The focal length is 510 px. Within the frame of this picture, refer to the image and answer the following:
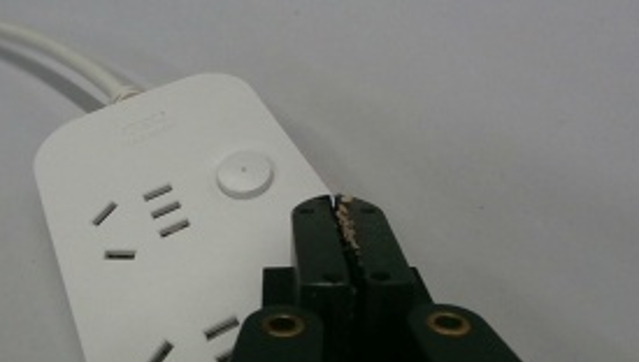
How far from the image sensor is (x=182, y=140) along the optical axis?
0.14 metres

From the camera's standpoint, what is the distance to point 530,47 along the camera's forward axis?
0.21m

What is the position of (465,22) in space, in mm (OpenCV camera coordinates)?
(63, -69, 224)

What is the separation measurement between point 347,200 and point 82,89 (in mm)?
149

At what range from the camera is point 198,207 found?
12.6cm

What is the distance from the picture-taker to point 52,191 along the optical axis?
12.9 cm

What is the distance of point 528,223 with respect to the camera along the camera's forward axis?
16.0cm

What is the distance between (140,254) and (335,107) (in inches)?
3.94

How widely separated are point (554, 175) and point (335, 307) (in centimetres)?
12.4

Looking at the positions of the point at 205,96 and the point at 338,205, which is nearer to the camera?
the point at 338,205

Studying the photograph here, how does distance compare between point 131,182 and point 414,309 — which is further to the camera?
point 131,182

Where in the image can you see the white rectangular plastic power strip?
(154, 244)

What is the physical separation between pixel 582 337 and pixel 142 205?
12.1cm

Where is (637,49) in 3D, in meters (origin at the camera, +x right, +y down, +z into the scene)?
(0.128, -0.053, 0.211)

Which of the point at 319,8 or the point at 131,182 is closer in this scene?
the point at 131,182

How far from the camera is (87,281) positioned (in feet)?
0.37

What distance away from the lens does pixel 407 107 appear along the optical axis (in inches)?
7.56

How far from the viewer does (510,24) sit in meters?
0.22
